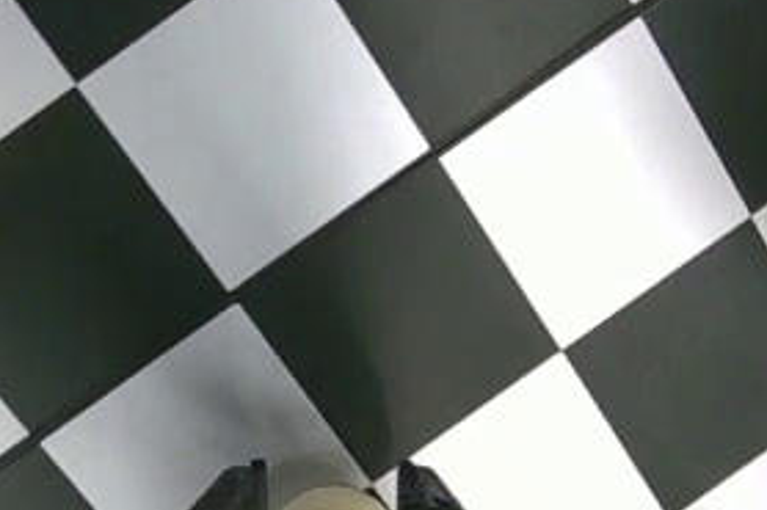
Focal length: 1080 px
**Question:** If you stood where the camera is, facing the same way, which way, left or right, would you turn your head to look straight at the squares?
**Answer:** Left.

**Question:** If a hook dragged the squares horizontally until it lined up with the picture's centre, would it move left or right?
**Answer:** Right.

